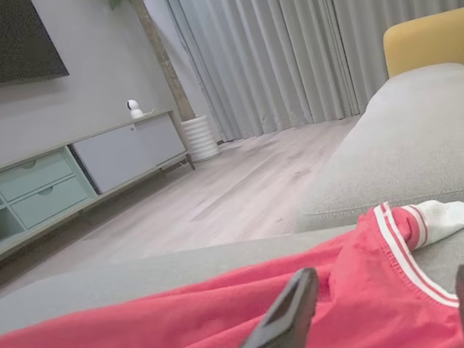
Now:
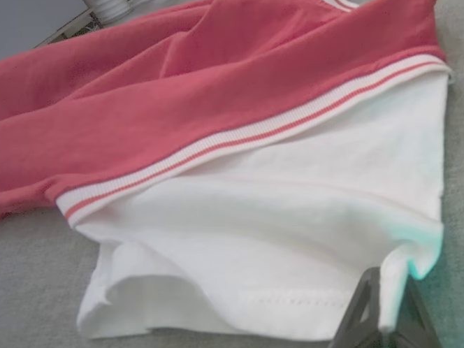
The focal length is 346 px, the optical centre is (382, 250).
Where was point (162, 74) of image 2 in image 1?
hidden
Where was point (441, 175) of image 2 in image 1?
out of view
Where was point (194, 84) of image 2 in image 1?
out of view
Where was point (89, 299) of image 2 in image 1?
out of view
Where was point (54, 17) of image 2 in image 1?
[157, 155]
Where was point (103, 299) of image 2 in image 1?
out of view
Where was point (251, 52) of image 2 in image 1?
[356, 338]
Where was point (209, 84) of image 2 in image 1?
out of view
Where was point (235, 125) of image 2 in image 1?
out of view
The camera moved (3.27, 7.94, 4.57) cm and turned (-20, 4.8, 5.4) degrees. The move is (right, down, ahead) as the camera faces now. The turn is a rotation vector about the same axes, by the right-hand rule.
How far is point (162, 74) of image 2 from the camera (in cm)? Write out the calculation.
Match in image 1: hidden, so can't triangulate
Depth ≈ 16.9 cm
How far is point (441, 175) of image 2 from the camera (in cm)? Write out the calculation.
Match in image 1: out of view, so can't triangulate
Depth ≈ 11.4 cm
